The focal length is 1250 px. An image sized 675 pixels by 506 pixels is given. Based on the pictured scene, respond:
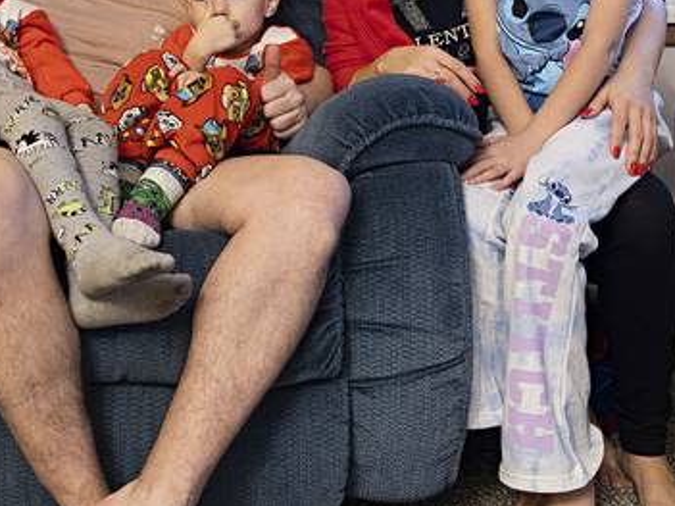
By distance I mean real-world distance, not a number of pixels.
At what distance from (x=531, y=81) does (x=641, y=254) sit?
31 centimetres

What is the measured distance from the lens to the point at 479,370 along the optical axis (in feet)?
5.76

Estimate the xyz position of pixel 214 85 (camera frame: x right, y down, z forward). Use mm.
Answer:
(-173, -235, 1736)

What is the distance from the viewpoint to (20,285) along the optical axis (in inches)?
56.7

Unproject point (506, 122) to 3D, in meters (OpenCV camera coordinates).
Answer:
(0.25, -0.20, 1.89)

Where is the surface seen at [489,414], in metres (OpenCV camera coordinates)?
(0.21, 0.22, 1.76)

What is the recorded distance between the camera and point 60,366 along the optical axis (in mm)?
1477

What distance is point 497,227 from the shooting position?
176 cm

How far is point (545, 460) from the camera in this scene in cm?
171

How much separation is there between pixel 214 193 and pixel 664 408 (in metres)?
0.73

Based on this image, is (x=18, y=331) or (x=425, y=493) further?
(x=425, y=493)

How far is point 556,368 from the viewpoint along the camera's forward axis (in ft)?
5.63

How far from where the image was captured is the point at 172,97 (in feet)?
5.68

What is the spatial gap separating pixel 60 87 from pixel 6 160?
319 mm

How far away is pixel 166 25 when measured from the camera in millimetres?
2032

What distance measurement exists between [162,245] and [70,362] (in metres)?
0.19

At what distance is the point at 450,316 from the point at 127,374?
0.43 metres

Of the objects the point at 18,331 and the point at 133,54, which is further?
the point at 133,54

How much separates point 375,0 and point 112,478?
0.87m

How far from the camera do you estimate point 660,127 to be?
188 cm
